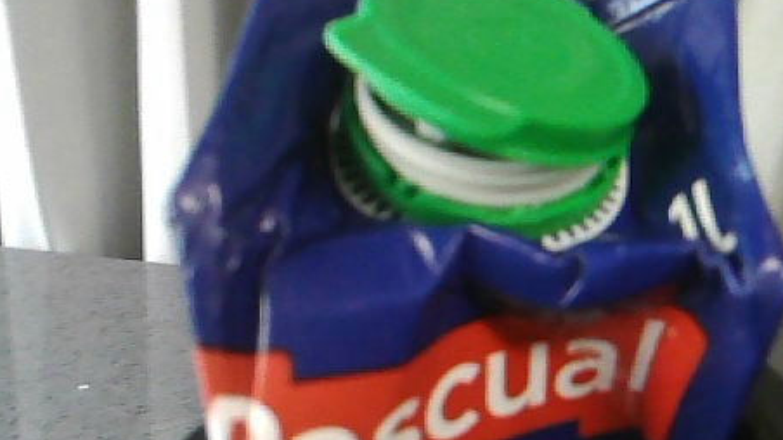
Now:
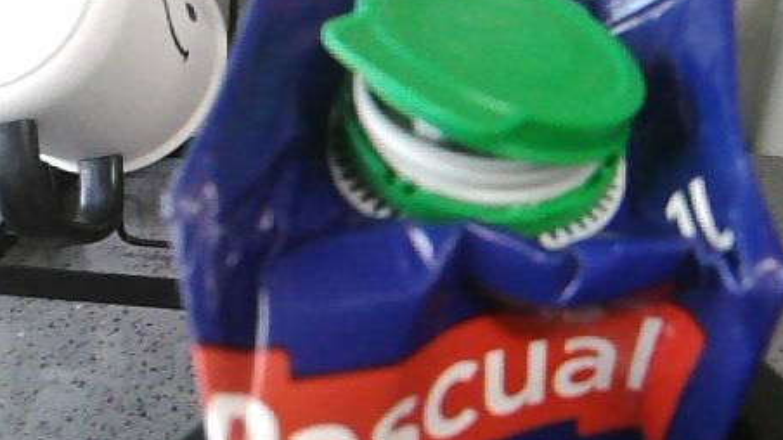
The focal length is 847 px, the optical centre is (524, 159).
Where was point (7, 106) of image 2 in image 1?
hidden
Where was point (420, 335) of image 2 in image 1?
on the gripper
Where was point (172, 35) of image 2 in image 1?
hidden
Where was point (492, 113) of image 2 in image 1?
moved
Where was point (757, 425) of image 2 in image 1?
on the gripper
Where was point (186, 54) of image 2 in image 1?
hidden
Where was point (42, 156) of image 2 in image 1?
hidden
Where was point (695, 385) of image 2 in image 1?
on the gripper
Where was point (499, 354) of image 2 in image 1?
moved
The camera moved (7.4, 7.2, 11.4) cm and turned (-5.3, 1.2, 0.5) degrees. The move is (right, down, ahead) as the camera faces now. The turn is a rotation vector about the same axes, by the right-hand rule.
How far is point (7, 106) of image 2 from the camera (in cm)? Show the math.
Same point in image 1: hidden, so can't triangulate
Depth ≈ 25.7 cm
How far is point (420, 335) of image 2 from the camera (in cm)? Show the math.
Same point in image 1: it moves with the camera, so can't triangulate
Depth ≈ 6.7 cm
